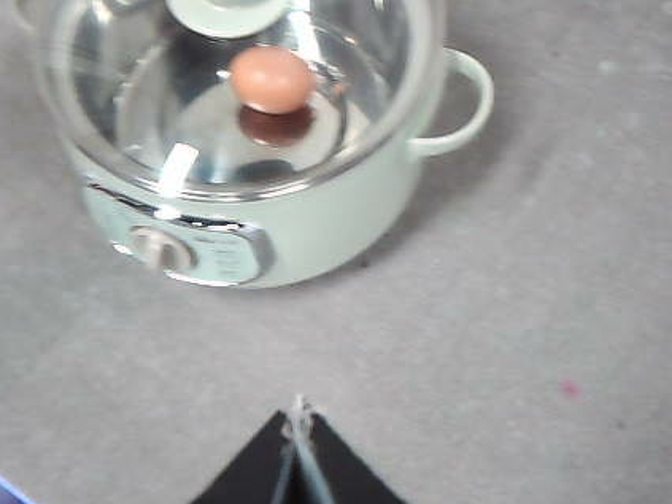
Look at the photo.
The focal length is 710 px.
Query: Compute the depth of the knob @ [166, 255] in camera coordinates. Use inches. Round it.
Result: 16
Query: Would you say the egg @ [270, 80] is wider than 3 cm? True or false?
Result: true
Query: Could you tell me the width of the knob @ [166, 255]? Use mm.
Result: 37
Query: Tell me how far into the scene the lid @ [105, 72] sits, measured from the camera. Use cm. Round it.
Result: 47
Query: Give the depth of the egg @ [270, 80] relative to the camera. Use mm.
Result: 430
